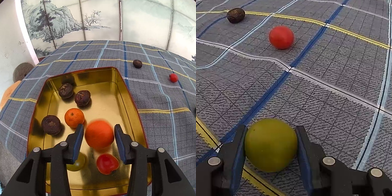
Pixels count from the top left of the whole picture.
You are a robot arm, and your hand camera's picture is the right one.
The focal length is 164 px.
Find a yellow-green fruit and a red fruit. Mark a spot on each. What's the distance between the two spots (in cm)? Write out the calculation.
Yellow-green fruit: at (270, 148), depth ≈ 9.1 cm
Red fruit: at (281, 37), depth ≈ 19.3 cm
Offset across the image ≈ 9.7 cm
Depth offset = 19.3 - 9.1 = 10.2 cm
Straight-line distance = √(offset across the image² + depth offset²) = √(9.7² + 10.2²) = 14.1 cm
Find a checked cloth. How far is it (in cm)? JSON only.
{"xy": [364, 73], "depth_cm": 15.8}
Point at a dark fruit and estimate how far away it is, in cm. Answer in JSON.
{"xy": [235, 15], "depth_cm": 27.7}
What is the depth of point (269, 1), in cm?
34.0
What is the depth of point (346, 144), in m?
0.115
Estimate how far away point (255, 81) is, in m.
0.176
